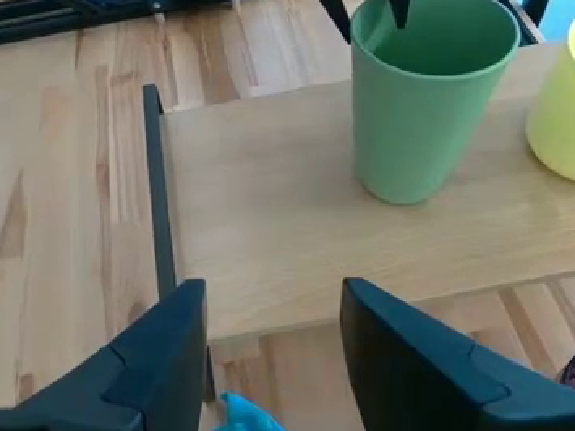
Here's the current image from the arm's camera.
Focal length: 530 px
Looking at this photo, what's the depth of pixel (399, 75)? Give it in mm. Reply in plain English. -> Looks like 282 millimetres.
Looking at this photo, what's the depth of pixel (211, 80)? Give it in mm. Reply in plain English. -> Looks like 656 millimetres.
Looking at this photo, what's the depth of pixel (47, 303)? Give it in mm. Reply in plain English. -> Looks like 500 millimetres.
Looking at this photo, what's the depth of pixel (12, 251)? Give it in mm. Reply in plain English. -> Looks like 531 millimetres.
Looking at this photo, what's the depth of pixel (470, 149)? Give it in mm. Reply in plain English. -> Looks like 403 millimetres.
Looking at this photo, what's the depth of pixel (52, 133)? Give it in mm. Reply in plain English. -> Looks like 617 millimetres.
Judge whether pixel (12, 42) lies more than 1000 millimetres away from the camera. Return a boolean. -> False
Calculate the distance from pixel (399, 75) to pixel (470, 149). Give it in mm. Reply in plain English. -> Best guess: 144 millimetres.
